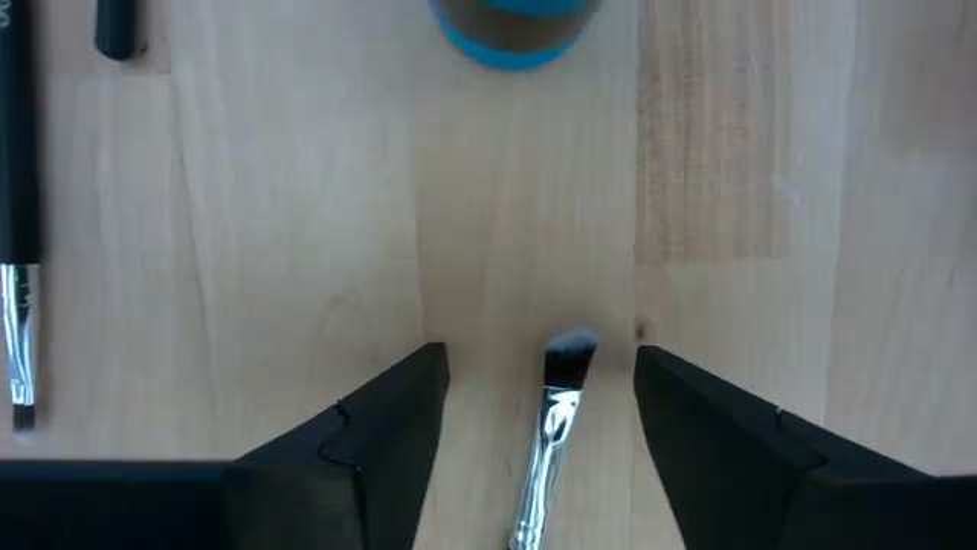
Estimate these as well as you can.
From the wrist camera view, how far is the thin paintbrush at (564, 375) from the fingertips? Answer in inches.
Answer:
Close to 0.6 inches.
